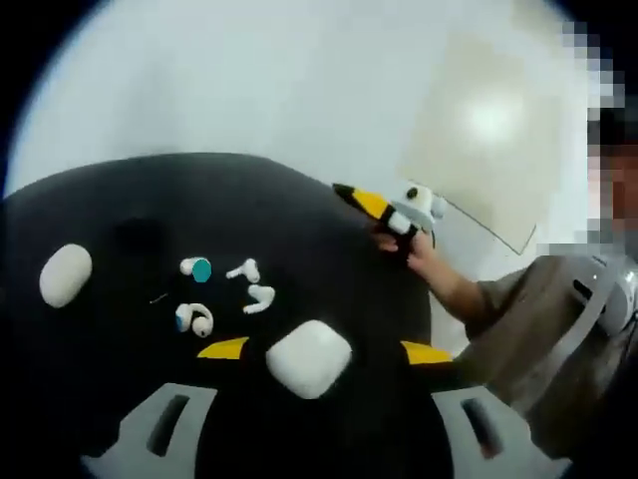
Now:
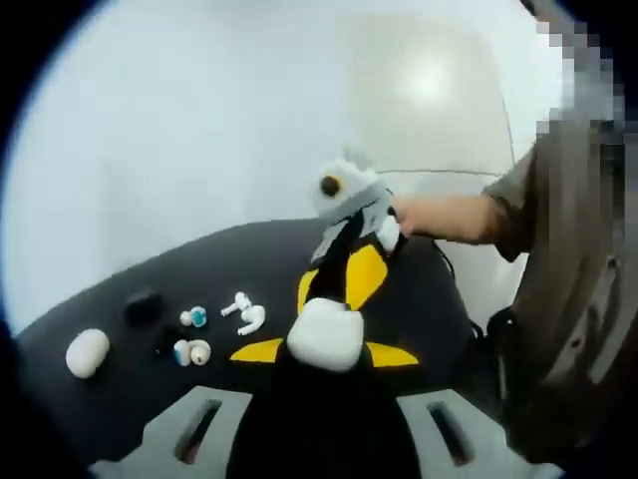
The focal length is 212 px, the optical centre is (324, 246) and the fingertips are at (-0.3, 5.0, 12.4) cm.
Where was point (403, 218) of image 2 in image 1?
[417, 253]
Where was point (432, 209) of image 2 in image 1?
[440, 266]
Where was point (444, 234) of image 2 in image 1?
[437, 291]
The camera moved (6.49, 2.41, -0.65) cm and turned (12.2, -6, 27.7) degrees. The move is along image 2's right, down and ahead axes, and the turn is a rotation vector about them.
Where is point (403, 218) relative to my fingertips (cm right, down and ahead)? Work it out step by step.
Match in image 1: (417, 253)
Lens distortion: too large to triangulate
Depth by eye ≈ 26.8 cm
Right of the camera ≈ 10.5 cm
Down from the camera ≈ -3.8 cm
Offset = (right, down, depth) − fingertips = (10.5, -3.8, 26.8) − (-0.3, 5.0, 12.4) = (10.8, -8.8, 14.4) cm
Between the fingers? no
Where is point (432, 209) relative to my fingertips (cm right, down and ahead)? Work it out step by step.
Match in image 1: (440, 266)
Lens distortion: too large to triangulate
Depth by eye ≈ 27.2 cm
Right of the camera ≈ 15.4 cm
Down from the camera ≈ -5.4 cm
Offset = (right, down, depth) − fingertips = (15.4, -5.4, 27.2) − (-0.3, 5.0, 12.4) = (15.7, -10.4, 14.8) cm
Between the fingers? no
